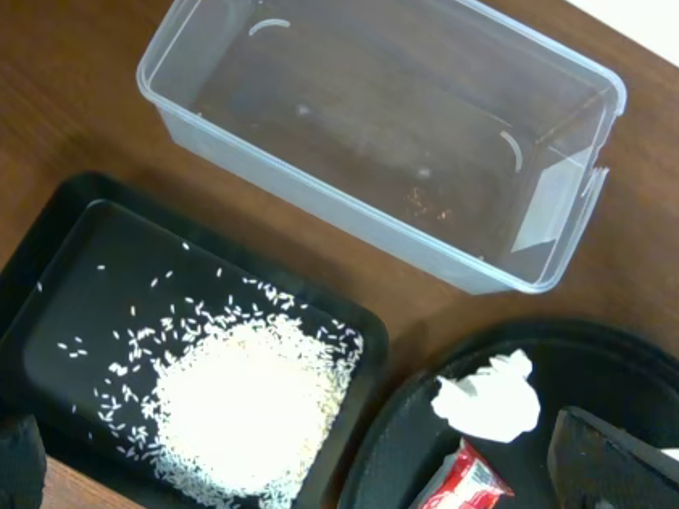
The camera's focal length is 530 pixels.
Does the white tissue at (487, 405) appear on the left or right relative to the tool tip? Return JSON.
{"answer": "right"}
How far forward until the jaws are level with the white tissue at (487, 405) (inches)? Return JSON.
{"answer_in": 9}
